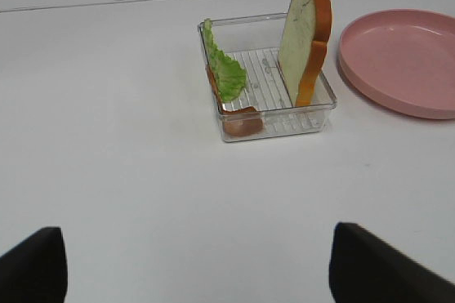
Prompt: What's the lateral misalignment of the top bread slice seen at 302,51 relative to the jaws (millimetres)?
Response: 126 millimetres right

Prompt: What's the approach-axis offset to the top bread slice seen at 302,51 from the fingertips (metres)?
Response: roughly 0.368 metres

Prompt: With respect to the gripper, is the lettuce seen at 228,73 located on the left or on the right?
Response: right

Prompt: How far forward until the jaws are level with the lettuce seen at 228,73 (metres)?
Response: roughly 0.414 metres

